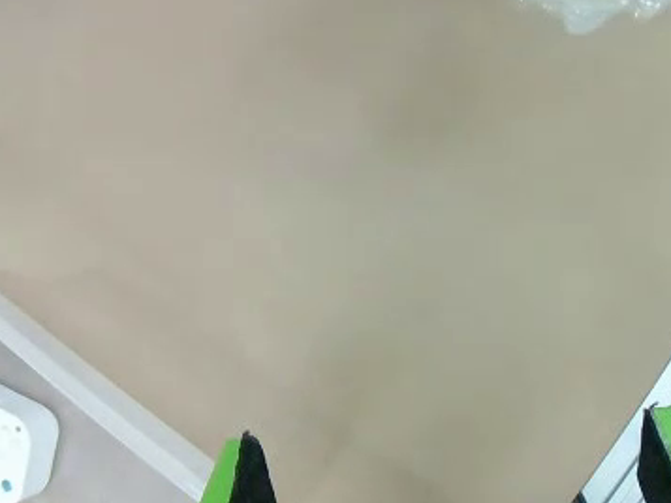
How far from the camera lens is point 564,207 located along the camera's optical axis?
17.47 inches

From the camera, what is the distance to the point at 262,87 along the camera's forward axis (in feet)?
1.513

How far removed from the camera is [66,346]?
0.464 meters

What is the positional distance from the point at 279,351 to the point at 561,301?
19.4cm

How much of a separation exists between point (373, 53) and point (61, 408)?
1.108 feet

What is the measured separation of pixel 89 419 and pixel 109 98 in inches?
9.06

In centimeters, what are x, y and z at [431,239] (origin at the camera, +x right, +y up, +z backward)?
(6.3, 0.8, -45.0)

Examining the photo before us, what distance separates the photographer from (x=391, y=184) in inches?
17.82

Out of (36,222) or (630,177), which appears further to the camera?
(36,222)

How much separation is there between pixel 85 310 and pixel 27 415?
0.086 m

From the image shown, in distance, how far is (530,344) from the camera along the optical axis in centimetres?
44.3

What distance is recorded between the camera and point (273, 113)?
0.460m

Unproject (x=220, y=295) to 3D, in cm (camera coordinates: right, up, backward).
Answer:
(-7.8, -3.0, -45.8)

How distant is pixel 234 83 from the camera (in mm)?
463

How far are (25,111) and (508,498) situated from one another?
1.476ft

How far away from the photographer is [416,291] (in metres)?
0.449

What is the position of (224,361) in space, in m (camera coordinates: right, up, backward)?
(-0.076, -0.074, -0.456)

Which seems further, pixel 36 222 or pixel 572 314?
pixel 36 222

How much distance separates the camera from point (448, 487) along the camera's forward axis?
17.46 inches
